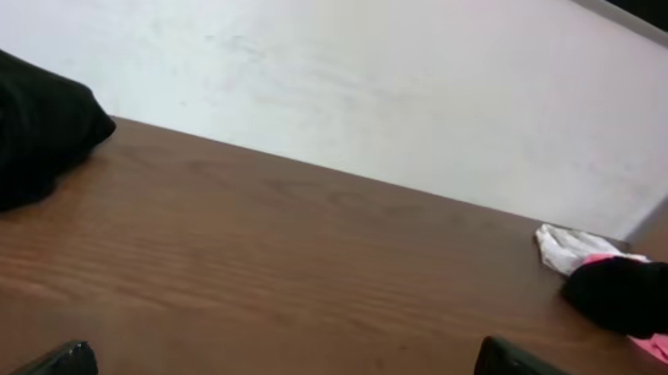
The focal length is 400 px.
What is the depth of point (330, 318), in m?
0.370
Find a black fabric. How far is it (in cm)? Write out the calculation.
Location: (614, 289)
Endpoints: (614, 257), (614, 331)
Apparent size = 331 - 257 = 74 px
Actual size ≈ 10.3 cm
Distance from the camera = focal length · actual size / apparent size = 400 · 10.3 / 74 = 55.7 cm
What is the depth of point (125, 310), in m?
0.298
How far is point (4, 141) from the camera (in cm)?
32.1
